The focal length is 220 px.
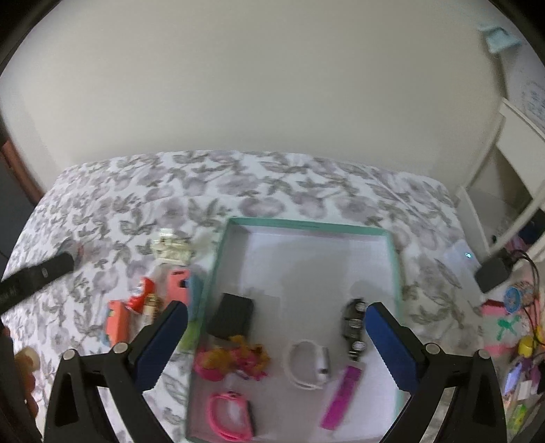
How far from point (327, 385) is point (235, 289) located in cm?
16.4

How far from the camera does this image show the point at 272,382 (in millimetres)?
187

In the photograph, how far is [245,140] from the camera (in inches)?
17.53

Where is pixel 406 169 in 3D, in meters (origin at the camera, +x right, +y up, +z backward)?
(0.307, 0.125, -0.414)

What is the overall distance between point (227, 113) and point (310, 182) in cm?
22.7

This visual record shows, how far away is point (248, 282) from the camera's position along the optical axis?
0.871 ft

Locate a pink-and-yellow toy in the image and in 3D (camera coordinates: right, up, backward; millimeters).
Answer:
(232, 360), at (-40, -138, -179)

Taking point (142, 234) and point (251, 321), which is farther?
point (142, 234)

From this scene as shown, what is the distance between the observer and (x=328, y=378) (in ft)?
0.611

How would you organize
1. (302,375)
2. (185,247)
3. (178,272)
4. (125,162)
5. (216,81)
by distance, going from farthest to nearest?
(125,162)
(216,81)
(185,247)
(178,272)
(302,375)

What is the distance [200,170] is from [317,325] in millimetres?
356

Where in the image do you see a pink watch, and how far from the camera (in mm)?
[232, 419], 157 mm

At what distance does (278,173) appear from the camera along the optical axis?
39.7 cm

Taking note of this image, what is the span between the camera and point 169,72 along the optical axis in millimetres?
340

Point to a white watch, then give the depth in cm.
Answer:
[309, 364], 19.9 cm

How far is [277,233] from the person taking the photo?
0.307 meters

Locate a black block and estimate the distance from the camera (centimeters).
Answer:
(232, 315), 21.3 centimeters

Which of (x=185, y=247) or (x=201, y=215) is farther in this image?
(x=201, y=215)

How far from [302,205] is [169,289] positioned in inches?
9.32

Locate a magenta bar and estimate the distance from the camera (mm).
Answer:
[342,395], 166 mm

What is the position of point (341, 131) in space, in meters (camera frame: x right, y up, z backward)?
(0.138, 0.185, -0.395)

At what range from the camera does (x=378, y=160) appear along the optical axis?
0.418 meters

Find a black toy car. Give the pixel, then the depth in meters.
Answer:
[353,325], 0.198 meters
